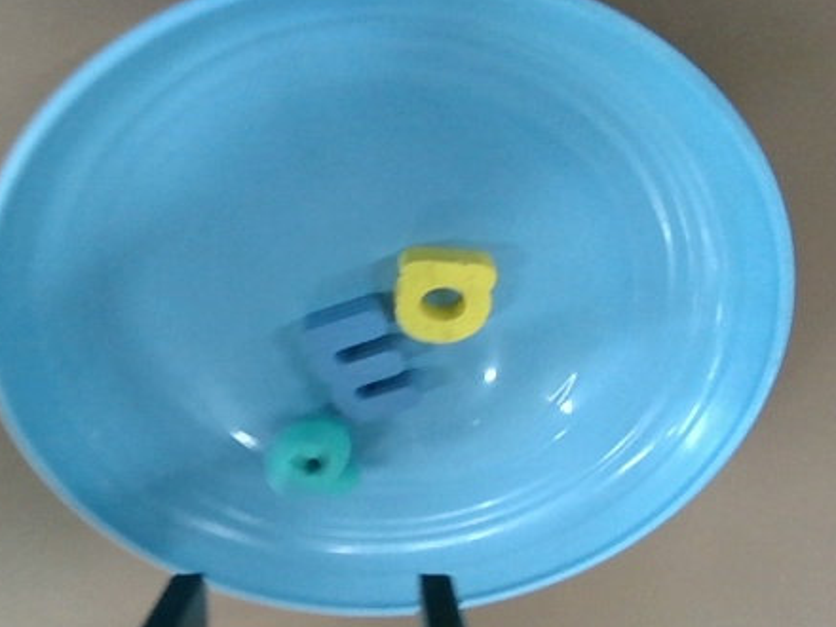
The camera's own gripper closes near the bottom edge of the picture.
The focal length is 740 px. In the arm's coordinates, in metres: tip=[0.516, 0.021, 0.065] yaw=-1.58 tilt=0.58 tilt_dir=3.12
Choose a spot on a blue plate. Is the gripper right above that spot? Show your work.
Blue plate: pixel (124, 156)
Where the gripper would land: (320, 424)
Offset right in the image ≈ -0.040 m
Offset up in the image ≈ 0.082 m
Image right, in the arm's axes = (cos(yaw), sin(yaw)) = (cos(-1.58), sin(-1.58)) = (-0.009, -1.000)
Image up, in the arm's axes = (-sin(yaw), cos(yaw)) = (1.000, -0.009)
Move = offset right · image right + offset up · image up = -0.040 · (-0.009, -1.000) + 0.082 · (1.000, -0.009) = (0.082, 0.039) m
New position = tip + move = (0.516, 0.021) + (0.082, 0.039) = (0.598, 0.060) m
Distance to move = √(0.082² + 0.039²) = 0.091 m
Lined up (within 0.02 m)? 0.091 ≥ 0.02, so no
